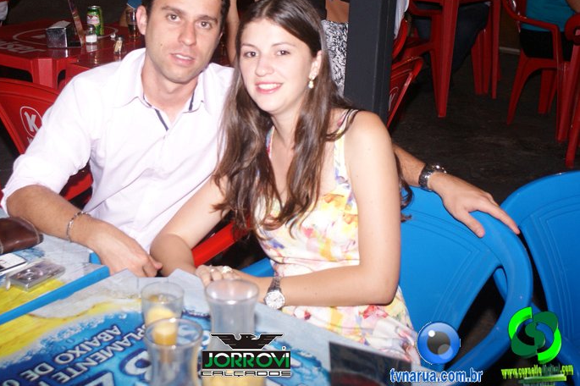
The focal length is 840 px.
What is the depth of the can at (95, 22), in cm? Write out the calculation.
Endpoints: (94, 5), (97, 36)
Actual span ~ 12.9 cm
Apparent span = sqrt((97 - 94)**2 + (36 - 5)**2) = 31 px
Distance = focal length * actual span / apparent span = 840 * 12.9 / 31 = 349.5 cm
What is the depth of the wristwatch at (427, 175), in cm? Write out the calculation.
Endpoints: (440, 165), (419, 187)
Actual span ~ 5.7 cm
Apparent span = sqrt((440 - 419)**2 + (187 - 165)**2) = 30 px
Distance = focal length * actual span / apparent span = 840 * 5.7 / 30 = 159.6 cm
